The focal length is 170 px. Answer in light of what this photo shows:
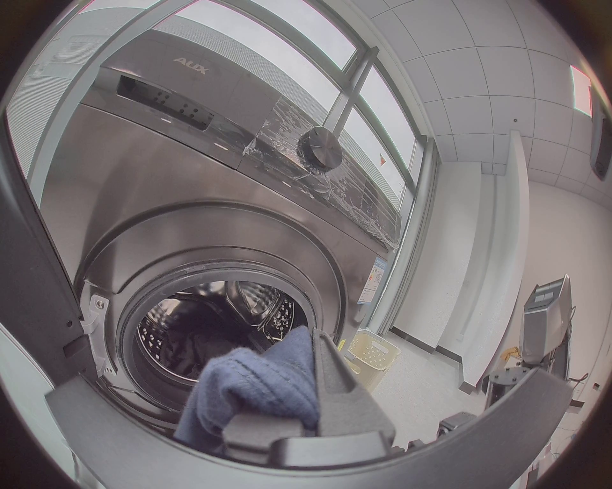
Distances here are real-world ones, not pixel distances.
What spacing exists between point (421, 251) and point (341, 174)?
7.841 ft

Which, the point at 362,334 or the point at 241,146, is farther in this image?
the point at 362,334

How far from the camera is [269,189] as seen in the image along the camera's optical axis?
182 millimetres

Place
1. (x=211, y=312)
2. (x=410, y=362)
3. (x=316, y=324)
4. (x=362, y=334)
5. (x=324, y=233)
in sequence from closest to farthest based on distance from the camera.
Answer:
1. (x=324, y=233)
2. (x=316, y=324)
3. (x=211, y=312)
4. (x=362, y=334)
5. (x=410, y=362)

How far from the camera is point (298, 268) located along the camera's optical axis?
0.790 feet

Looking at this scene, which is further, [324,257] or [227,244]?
[324,257]

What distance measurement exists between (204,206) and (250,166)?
64mm

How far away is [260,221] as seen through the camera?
19.1 cm

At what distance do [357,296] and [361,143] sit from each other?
4.843ft

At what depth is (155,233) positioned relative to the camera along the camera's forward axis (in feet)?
0.43

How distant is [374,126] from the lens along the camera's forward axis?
4.349ft

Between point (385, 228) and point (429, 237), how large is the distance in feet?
7.69

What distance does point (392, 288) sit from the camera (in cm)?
181.5

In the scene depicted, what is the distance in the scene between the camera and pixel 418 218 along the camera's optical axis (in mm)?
1822

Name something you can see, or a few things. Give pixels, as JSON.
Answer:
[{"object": "bunched navy cloth", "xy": [262, 382]}]

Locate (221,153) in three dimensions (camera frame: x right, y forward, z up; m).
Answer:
(-0.084, 0.143, 0.090)

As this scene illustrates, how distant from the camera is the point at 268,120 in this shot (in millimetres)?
155

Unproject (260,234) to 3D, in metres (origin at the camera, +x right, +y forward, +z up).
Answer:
(-0.054, 0.196, 0.011)
